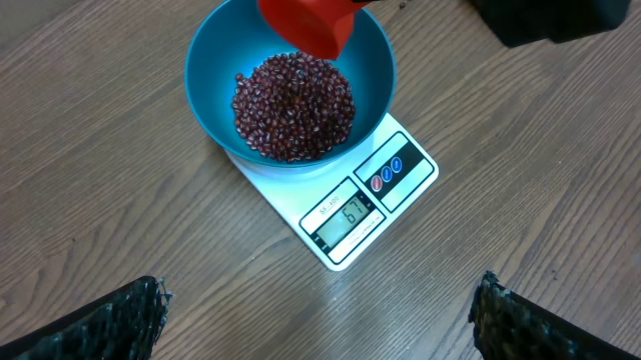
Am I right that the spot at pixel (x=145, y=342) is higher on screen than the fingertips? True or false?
False.

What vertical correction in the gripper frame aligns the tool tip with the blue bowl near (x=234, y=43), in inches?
Move 2.1 inches up.

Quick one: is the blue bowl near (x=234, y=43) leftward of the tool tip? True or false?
True.

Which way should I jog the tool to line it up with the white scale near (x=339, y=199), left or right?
Right, no doubt.

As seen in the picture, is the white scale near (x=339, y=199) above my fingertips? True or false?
True.

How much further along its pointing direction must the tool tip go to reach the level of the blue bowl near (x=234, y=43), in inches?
Approx. 10.0 inches.

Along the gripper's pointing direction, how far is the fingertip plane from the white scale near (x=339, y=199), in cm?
20.2 centimeters or so.

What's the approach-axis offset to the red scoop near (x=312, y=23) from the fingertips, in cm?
Approximately 15.8 centimeters.

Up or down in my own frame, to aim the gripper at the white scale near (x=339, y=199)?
The gripper should go down.

